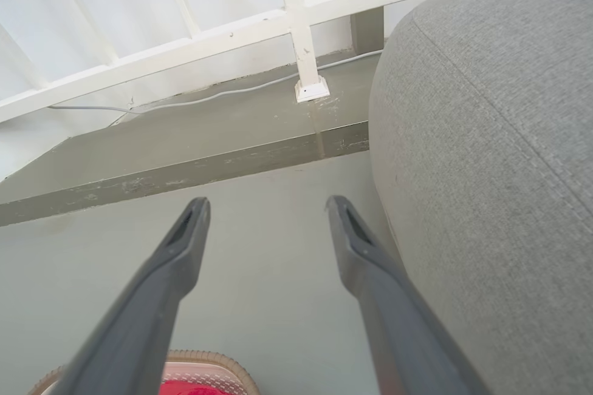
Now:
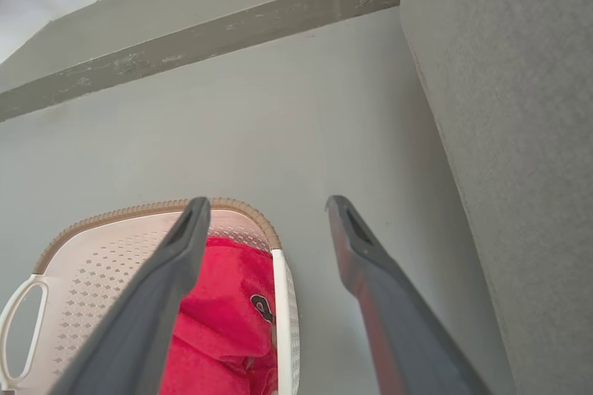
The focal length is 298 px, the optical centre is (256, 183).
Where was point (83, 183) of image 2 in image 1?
[74, 301]
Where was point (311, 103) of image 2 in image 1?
[300, 235]
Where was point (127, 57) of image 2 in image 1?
[134, 180]
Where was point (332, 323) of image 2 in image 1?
out of view
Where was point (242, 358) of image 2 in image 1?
out of view
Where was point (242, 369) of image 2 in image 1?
out of view
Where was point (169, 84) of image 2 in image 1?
[170, 205]
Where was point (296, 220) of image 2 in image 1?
[285, 362]
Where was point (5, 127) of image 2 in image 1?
[7, 232]
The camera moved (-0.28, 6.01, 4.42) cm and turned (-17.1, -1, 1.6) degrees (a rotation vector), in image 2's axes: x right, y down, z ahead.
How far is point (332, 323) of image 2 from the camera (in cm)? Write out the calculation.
In image 1: out of view, so can't triangulate
Estimated depth: about 32.7 cm
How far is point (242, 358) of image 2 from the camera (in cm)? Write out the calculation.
In image 1: out of view, so can't triangulate
Estimated depth: about 27.4 cm
